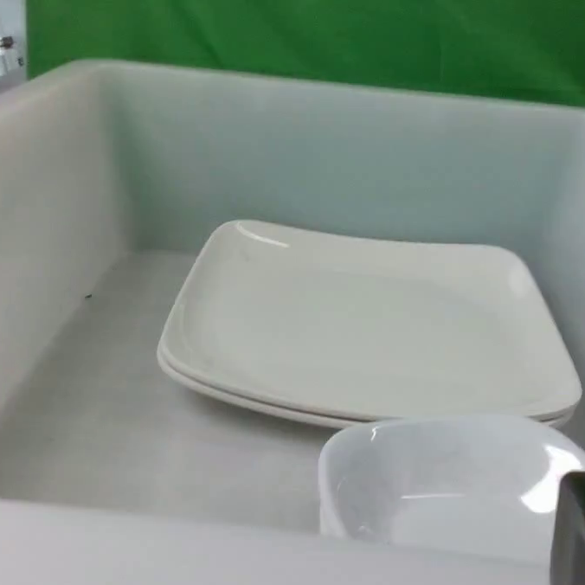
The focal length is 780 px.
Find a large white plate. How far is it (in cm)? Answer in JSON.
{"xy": [344, 327], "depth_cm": 50.7}
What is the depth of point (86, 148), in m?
0.522
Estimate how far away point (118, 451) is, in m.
0.392
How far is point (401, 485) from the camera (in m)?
0.347
